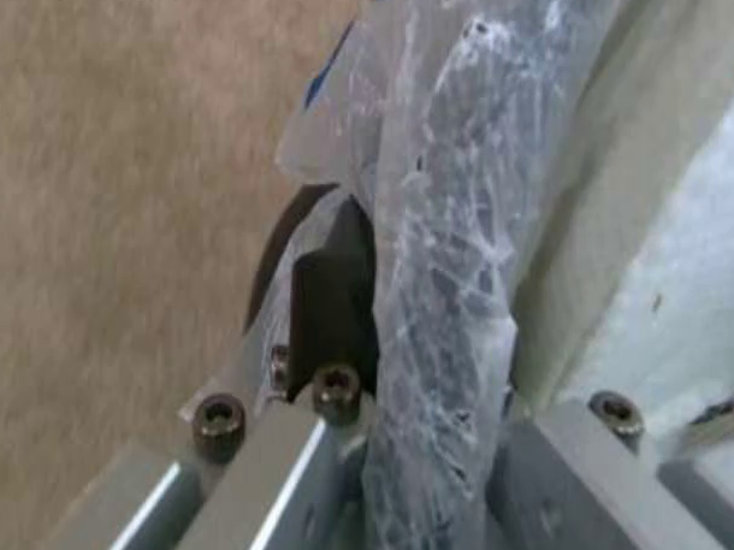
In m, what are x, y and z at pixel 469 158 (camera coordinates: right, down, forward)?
(0.016, -0.014, 0.094)

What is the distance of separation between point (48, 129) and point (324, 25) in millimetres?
246

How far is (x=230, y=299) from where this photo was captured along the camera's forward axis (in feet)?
1.406

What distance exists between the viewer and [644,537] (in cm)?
7.7

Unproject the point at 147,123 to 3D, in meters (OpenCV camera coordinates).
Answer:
(-0.172, -0.089, 0.442)

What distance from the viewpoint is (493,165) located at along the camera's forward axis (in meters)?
0.094

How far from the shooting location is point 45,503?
347mm

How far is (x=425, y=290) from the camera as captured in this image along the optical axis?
0.096 m

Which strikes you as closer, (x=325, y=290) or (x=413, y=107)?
(x=413, y=107)

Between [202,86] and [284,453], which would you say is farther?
[202,86]

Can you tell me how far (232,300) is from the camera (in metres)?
0.429

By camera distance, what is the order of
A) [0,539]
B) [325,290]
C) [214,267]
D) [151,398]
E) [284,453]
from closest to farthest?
[284,453], [325,290], [0,539], [151,398], [214,267]

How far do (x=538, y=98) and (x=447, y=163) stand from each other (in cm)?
1.6

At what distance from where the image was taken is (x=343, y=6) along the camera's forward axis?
544 millimetres

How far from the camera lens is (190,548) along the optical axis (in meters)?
0.071

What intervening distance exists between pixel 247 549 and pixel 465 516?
0.039 metres

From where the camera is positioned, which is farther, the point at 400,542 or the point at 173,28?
the point at 173,28

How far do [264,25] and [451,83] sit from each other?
0.451m

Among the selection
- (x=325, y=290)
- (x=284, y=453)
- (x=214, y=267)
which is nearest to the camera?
(x=284, y=453)

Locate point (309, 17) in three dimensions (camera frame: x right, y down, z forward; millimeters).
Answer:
(-53, -177, 529)

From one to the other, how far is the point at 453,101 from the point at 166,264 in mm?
365

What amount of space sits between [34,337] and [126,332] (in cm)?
5.9

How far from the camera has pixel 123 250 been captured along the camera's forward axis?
411 millimetres
